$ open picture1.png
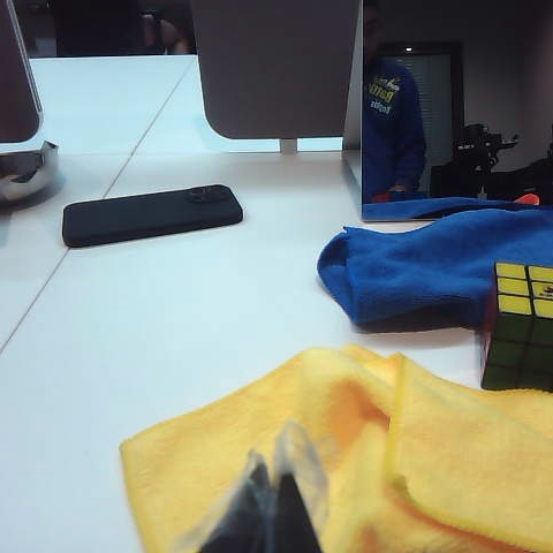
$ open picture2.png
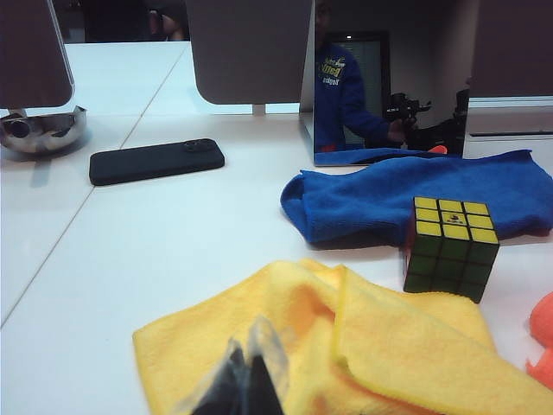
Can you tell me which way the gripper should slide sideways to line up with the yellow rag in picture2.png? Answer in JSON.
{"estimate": "right"}
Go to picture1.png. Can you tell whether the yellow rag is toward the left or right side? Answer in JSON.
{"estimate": "right"}
